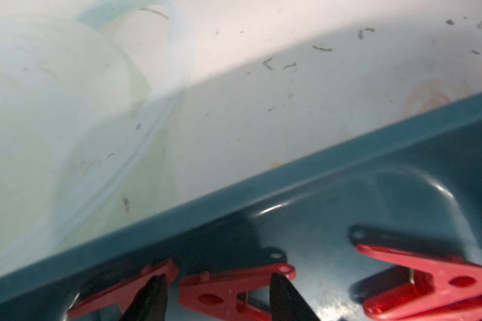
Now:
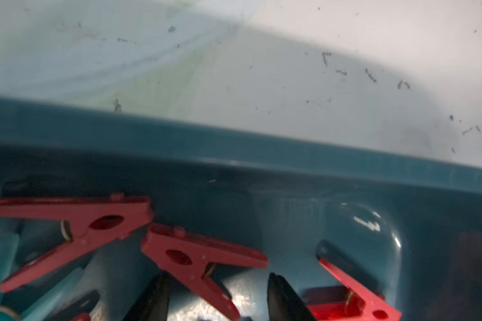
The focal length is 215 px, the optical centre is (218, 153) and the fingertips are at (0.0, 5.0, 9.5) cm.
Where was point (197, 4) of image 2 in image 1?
[148, 97]
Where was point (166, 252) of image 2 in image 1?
[198, 299]
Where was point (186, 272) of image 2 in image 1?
[222, 310]
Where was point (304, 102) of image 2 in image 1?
[267, 111]
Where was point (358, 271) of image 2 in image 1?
[414, 240]
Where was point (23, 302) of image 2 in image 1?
out of view
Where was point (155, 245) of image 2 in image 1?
[188, 296]
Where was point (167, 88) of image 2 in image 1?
[152, 169]
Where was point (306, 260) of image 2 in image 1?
[345, 252]
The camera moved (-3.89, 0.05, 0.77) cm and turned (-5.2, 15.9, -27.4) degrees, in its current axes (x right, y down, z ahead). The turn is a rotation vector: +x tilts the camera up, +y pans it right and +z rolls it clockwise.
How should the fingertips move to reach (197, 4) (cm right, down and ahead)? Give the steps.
In image 1: (148, 97)
Lens distortion: small
Corrected for the turn = (148, 97) rotated by (5.2, -15.9, 27.4) degrees = (119, 22)
Disparity in x = 119 - 197 = -78 px
Pixels from centre = 119 - 218 = -99 px
Depth = (focal length × move right - pixels from centre × move ahead) / disparity = (215 × (-3.89) - (-99) × 0.77) / (-78) = (-836.35 - (-76.23)) / (-78) = -760.12 / (-78) = 9.7 cm
Right of the camera ≈ -0.9 cm
Down from the camera ≈ -6.4 cm
Offset = (right, down, depth) - fingertips = (-0.9, -6.4, 9.7) - (0.0, 5.0, 9.5) = (-0.9, -11.4, 0.2) cm
Between the fingers? no
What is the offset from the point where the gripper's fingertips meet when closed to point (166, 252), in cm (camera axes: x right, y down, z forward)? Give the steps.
In image 1: (198, 299)
Lens distortion: small
Corrected for the turn = (198, 299) rotated by (5.2, -15.9, 27.4) degrees = (73, 246)
Disparity in x = 73 - 166 = -93 px
Pixels from centre = 73 - 218 = -145 px
Depth = (focal length × move right - pixels from centre × move ahead) / disparity = (215 × (-3.89) - (-145) × 0.77) / (-93) = (-836.35 - (-111.65)) / (-93) = -724.7 / (-93) = 7.8 cm
Right of the camera ≈ -1.9 cm
Down from the camera ≈ 3.3 cm
Offset = (right, down, depth) - fingertips = (-1.9, 3.3, 7.8) - (0.0, 5.0, 9.5) = (-1.9, -1.7, -1.7) cm
Between the fingers? no
